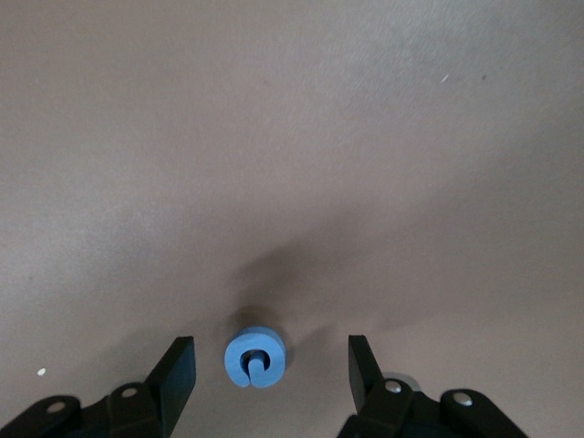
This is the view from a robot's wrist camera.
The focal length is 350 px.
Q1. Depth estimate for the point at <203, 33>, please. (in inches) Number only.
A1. 6.3

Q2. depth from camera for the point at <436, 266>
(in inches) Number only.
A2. 6.9

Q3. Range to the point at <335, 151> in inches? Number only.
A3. 6.6

